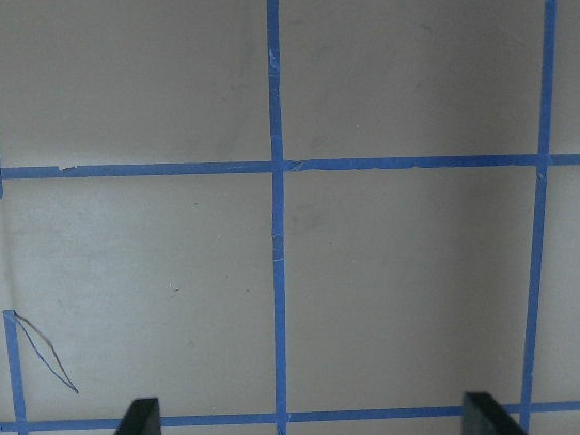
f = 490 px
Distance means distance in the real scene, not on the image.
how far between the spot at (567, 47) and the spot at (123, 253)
I get 43.5 centimetres.
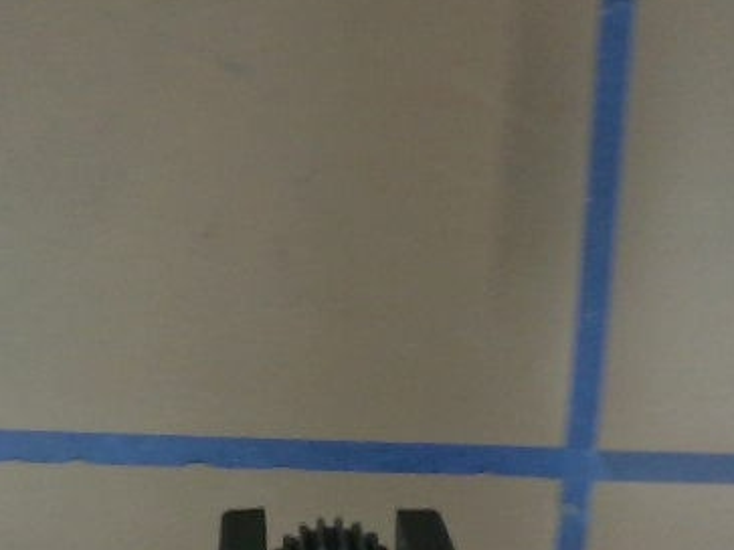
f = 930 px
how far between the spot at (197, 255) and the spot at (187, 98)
I get 4.6 centimetres.
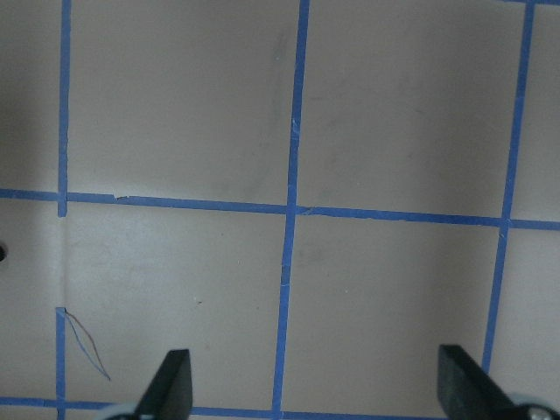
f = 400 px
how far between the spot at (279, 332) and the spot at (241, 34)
I get 32.8 centimetres.
